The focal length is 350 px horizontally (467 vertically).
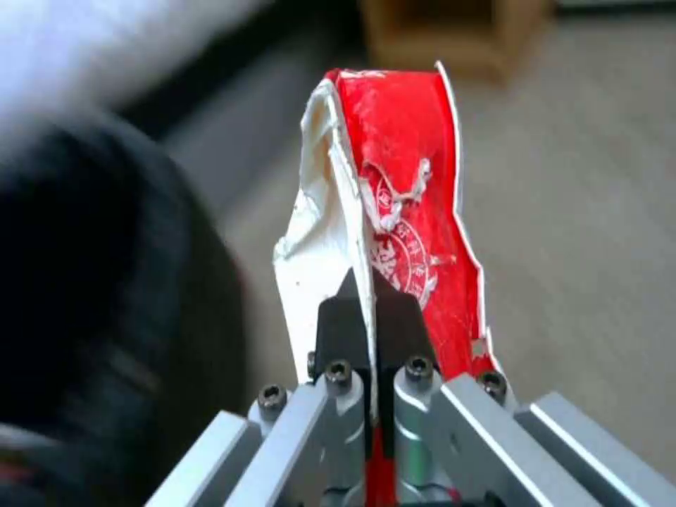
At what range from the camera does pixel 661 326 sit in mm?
429

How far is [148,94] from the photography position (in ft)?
2.236

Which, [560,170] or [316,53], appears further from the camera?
[316,53]

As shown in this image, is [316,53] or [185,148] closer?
[185,148]

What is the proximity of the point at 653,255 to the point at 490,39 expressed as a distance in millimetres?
553

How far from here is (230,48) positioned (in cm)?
78.9

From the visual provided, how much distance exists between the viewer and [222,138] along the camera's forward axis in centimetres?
81.5

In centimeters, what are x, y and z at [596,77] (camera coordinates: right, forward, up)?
(57.5, 76.4, 28.7)

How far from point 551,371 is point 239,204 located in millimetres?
709

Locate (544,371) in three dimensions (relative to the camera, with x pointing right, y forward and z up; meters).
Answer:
(0.263, 0.437, -0.117)

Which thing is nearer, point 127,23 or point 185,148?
point 127,23

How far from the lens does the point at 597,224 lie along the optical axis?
1.772ft

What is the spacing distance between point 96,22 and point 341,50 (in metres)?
0.737

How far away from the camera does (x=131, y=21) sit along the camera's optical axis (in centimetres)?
58.9

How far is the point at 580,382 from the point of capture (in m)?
0.417

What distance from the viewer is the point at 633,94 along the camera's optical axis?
27.37 inches

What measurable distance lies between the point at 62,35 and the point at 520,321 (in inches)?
29.62

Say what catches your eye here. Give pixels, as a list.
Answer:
- bin (92, 282)
- packet (401, 210)
